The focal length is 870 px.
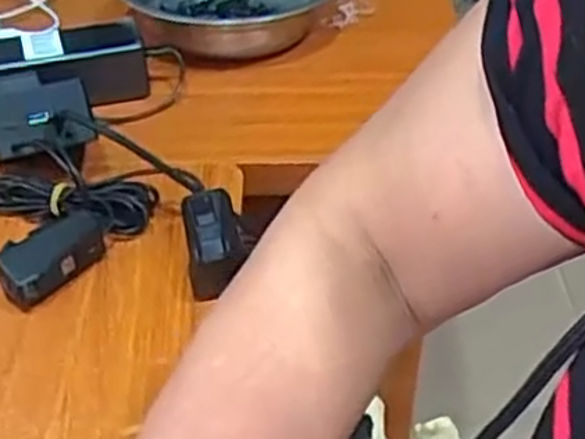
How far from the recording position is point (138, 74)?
2.346 ft

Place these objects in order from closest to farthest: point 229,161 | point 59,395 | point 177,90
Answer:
point 59,395 < point 229,161 < point 177,90

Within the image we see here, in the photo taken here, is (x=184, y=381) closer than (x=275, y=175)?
Yes

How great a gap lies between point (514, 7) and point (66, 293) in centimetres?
36.4

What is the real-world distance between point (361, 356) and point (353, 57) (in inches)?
19.61

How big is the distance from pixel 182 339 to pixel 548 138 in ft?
1.023

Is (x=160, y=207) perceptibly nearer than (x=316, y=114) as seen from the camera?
Yes

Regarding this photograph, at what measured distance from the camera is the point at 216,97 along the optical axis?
0.722 meters

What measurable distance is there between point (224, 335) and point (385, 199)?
0.249 ft

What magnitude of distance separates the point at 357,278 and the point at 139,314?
24.4 cm

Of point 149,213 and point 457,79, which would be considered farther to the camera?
point 149,213

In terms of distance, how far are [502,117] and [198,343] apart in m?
0.138

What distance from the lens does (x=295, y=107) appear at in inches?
27.98

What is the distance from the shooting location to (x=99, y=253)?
55.3 cm

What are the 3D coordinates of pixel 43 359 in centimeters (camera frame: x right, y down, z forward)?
(-14.5, 8.1, 49.9)

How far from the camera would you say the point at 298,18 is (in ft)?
2.409

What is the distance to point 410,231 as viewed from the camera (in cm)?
30.3

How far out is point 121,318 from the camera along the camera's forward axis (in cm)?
52.6

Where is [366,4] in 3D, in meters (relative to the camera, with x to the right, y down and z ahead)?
(0.071, -0.206, 0.846)

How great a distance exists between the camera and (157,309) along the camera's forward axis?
21.02 inches

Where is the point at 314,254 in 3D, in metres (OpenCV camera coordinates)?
(0.008, 0.013, 0.323)

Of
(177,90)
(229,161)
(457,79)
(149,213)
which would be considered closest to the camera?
(457,79)

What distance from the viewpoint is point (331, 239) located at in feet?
1.059
